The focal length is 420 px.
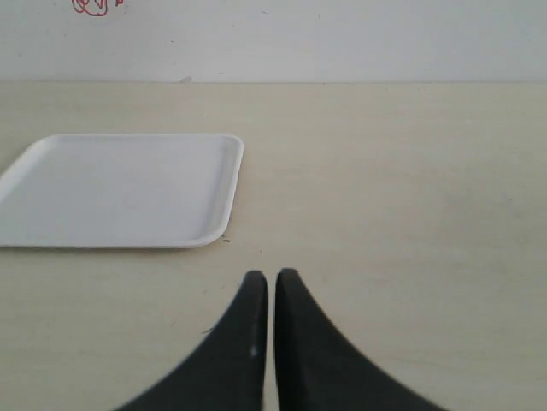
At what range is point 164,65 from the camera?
67.5cm

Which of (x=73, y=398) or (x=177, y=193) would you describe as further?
(x=177, y=193)

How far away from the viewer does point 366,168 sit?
46.9 centimetres

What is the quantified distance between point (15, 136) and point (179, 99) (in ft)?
0.731

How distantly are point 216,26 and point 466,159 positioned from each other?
0.395 meters

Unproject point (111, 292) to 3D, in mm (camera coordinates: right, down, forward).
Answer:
(-129, 84, 341)

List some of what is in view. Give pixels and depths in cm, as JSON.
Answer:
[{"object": "tray", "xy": [120, 188], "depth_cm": 45.4}]

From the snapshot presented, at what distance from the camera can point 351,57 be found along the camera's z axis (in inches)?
24.94

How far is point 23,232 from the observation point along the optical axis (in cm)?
40.3

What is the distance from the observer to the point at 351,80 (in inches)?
25.78

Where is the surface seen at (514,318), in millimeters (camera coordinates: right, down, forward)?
(175, 94, 308)

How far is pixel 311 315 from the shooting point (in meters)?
0.091

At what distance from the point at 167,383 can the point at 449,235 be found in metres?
0.359

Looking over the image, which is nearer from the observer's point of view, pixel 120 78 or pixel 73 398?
pixel 73 398

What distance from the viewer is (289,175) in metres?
0.463

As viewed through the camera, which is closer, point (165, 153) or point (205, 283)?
point (205, 283)

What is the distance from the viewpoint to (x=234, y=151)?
505mm

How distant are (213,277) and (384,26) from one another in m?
0.445
